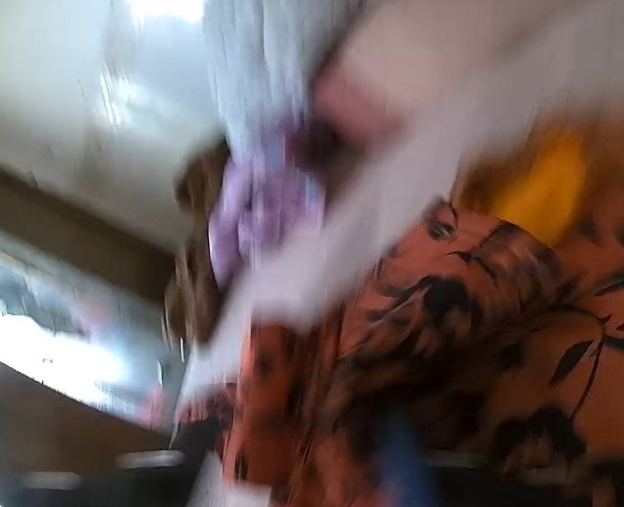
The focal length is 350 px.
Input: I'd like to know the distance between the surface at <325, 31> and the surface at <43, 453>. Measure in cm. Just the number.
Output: 113.6
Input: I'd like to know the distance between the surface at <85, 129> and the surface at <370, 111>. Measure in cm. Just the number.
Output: 82.2
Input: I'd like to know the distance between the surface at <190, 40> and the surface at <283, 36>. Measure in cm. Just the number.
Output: 43.6
